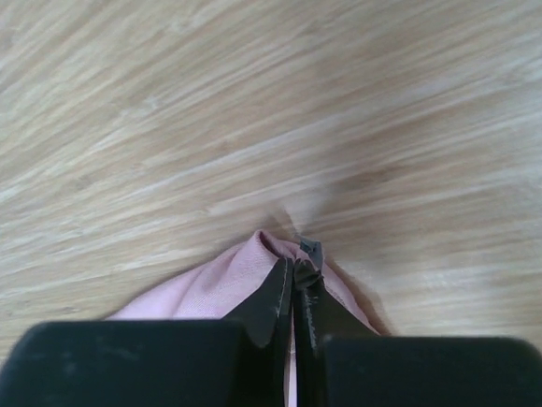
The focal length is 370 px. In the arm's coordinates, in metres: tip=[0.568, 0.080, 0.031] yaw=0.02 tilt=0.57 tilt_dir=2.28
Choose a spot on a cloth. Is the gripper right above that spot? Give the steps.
Cloth: at (206, 292)
Where the gripper would land: (302, 257)
Offset right in the image ≈ -0.045 m
Offset up in the image ≈ -0.025 m
Image right, in the arm's axes = (cos(yaw), sin(yaw)) = (cos(0.02), sin(0.02)) = (1.000, 0.020)
Image up, in the arm's axes = (-sin(yaw), cos(yaw)) = (-0.020, 1.000)
Move = offset right × image right + offset up × image up = -0.045 × (1.000, 0.020) + (-0.025) × (-0.020, 1.000) = (-0.044, -0.026) m
Target = tip + move = (0.568, 0.080) + (-0.044, -0.026) = (0.524, 0.054) m
Length of the move = √((-0.044)² + (-0.026)²) = 0.051 m
Lined up (within 0.02 m)? 0.051 ≥ 0.02, so no
